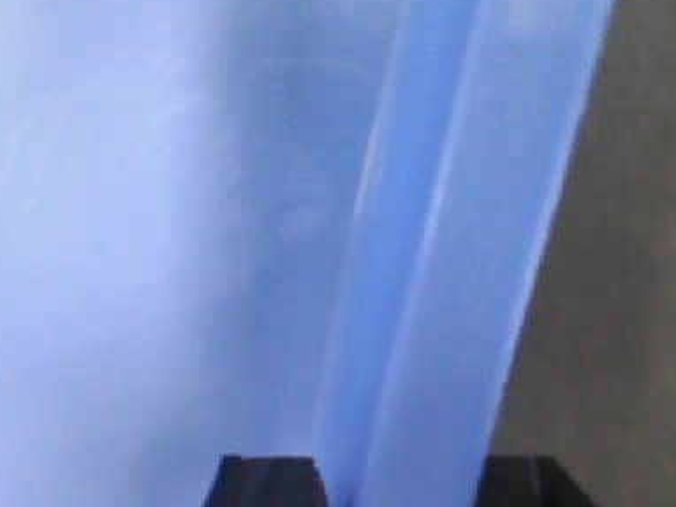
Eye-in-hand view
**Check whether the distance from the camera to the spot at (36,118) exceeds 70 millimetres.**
yes

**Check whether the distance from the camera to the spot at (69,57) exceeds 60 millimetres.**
yes

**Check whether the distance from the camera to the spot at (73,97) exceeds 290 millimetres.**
no

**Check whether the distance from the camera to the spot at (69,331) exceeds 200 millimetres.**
no

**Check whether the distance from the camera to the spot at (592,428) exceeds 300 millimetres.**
no

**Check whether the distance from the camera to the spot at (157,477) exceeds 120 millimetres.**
yes

